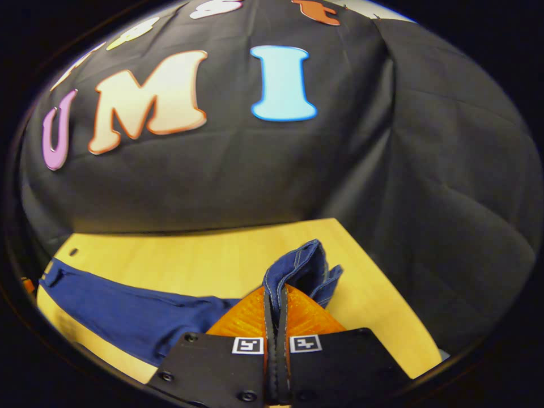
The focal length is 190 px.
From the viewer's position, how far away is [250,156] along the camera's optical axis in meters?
0.452

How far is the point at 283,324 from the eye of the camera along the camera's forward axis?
3.06 inches

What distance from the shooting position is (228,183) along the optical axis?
468mm

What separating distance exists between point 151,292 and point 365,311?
1.452 ft

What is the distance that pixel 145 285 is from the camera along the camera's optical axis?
1.008 ft

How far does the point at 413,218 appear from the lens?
476 millimetres

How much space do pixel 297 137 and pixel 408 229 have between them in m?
0.511

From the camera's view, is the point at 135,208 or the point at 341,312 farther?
the point at 135,208

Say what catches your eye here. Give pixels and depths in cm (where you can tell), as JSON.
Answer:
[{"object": "jeans", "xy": [139, 314]}, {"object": "table", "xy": [195, 255], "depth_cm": 43.2}]

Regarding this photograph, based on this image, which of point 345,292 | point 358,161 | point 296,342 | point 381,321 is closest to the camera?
point 296,342

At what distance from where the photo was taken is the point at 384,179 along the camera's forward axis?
1.882 ft

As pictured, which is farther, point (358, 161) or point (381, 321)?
point (358, 161)

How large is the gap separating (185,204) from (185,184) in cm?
6.7

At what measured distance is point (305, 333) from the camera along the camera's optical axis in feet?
0.223

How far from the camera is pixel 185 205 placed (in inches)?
18.34

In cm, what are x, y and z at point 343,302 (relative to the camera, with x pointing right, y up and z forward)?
(14.4, -22.7, 29.7)

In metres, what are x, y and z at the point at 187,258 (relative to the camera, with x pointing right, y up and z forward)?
(-0.220, -0.158, 0.418)

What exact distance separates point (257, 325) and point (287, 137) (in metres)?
0.466
